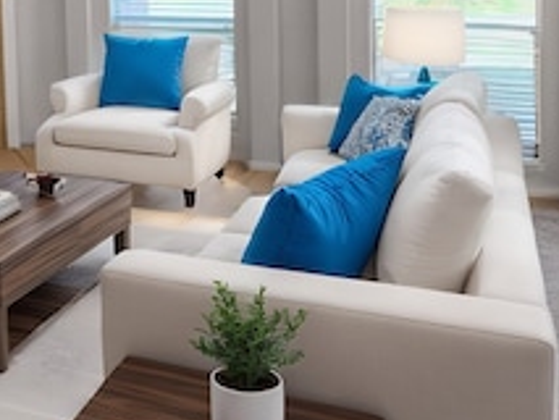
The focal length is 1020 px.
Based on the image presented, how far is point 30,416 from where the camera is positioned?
3.20 meters

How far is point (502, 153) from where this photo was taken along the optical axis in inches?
162

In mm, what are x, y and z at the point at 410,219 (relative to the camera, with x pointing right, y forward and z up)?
(301, 2552, -18)

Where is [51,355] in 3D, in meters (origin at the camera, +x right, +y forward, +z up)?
(-0.81, 3.64, -0.53)

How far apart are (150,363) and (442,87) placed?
2172 mm

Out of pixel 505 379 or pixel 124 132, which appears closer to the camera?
pixel 505 379

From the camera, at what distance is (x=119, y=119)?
5.58 m

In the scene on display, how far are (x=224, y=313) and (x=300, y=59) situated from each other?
4.41 m

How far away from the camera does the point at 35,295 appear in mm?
4193

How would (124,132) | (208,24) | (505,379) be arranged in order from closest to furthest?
(505,379)
(124,132)
(208,24)

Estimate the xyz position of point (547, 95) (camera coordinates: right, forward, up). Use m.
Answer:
(1.44, 5.99, 0.64)

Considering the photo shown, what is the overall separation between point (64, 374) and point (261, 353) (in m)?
1.58

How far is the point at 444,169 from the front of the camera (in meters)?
2.61

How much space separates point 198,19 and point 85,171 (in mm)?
1616

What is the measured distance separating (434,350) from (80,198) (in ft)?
7.63

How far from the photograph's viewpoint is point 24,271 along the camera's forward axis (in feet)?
11.7

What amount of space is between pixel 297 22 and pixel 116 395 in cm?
433

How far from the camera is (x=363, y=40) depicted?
20.3 ft

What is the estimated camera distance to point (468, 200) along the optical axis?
2489 millimetres

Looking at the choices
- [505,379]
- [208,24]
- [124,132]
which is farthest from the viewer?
[208,24]

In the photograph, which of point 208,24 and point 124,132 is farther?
point 208,24

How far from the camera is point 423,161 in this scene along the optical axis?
111 inches
